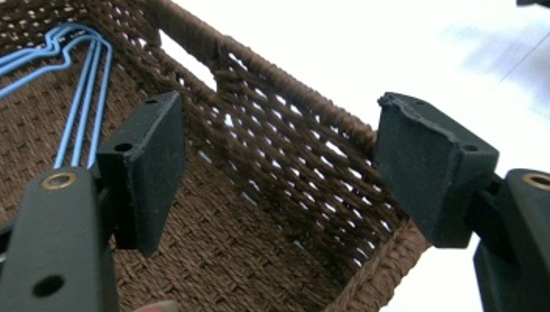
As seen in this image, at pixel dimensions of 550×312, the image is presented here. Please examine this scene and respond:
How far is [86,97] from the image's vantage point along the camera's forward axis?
29.6 centimetres

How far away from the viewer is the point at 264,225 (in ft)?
0.794

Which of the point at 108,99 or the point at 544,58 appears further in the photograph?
the point at 544,58

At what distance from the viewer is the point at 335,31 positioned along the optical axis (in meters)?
0.422

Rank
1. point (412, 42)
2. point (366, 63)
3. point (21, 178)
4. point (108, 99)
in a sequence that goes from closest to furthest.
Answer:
point (21, 178) → point (108, 99) → point (366, 63) → point (412, 42)

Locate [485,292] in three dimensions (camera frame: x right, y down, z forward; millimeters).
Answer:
(44, 29, 74)

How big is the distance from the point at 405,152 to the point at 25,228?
94mm

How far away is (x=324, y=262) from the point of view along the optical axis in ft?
0.743

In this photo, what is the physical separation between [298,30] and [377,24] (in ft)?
0.357

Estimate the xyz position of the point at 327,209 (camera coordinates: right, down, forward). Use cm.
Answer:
(3.0, 3.0, 19.4)

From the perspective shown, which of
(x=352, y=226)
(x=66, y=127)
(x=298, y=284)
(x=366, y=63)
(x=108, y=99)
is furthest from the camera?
(x=366, y=63)

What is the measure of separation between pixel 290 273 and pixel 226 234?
0.050 meters

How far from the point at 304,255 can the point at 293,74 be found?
0.202m

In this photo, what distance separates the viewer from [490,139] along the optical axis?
327 mm

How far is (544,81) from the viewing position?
0.391 m

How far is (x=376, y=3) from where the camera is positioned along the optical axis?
477 millimetres

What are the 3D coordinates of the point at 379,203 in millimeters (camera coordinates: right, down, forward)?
(49, 22, 163)

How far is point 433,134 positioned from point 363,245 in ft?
0.371

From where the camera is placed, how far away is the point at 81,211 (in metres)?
0.064

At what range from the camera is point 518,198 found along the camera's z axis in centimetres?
6.8

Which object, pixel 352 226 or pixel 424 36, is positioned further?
pixel 424 36

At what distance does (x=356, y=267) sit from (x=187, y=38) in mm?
179

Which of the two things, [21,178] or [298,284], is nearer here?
[298,284]
